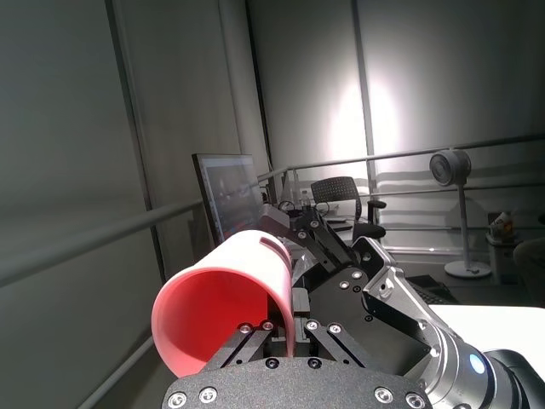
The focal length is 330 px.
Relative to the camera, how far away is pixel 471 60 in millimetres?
2649

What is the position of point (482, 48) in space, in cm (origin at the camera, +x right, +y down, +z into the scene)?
(167.9, -122.3, 260.9)

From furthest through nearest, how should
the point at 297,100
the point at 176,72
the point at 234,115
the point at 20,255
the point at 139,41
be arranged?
the point at 297,100, the point at 234,115, the point at 176,72, the point at 139,41, the point at 20,255

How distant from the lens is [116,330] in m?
1.125

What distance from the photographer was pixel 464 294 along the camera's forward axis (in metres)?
2.396

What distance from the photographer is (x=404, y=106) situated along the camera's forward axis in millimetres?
2898

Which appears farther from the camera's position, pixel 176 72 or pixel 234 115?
pixel 234 115

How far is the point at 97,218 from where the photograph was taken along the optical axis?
1094mm

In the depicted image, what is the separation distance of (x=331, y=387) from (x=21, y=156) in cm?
102.3

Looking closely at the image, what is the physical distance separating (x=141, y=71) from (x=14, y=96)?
66.4 centimetres

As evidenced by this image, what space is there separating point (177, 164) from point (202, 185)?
0.706m

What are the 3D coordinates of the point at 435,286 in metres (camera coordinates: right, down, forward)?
(0.649, 0.324, 1.298)

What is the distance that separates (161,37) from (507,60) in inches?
101.53

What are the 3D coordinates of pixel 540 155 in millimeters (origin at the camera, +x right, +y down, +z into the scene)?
(2164, -388, 2644)

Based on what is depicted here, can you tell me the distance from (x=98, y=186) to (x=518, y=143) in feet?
10.014

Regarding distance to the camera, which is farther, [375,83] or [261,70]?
[261,70]

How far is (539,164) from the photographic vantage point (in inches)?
104.66

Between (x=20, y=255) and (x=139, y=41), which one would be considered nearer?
(x=20, y=255)

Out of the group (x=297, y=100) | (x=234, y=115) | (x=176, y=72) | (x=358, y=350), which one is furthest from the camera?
(x=297, y=100)

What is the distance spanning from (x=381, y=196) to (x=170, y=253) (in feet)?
7.365

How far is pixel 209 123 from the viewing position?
2119 mm

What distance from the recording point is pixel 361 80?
9.750ft

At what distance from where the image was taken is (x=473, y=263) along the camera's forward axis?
2.796 metres
